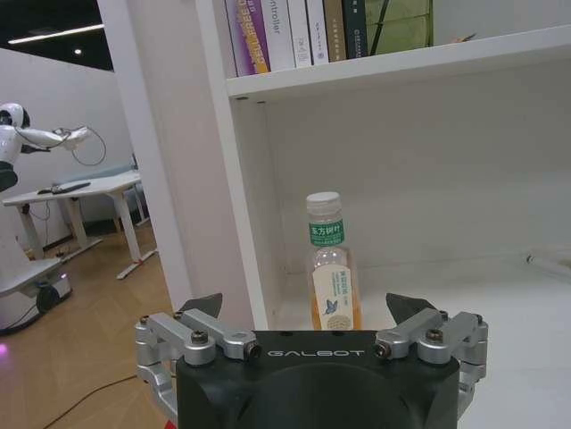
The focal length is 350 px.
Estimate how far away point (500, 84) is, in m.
0.564
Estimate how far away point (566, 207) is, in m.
0.610
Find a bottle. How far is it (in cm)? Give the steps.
Position in the image: (334, 290)
Edge pixels: (307, 263), (354, 259)
Size in pixels = √((354 − 307)² + (263 − 259)²) = 47 px
True size ≈ 5.5 cm
Depth = focal length × true size ÷ size in pixels = 350 × 5.5 ÷ 47 = 41.0 cm
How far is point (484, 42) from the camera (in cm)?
34.4
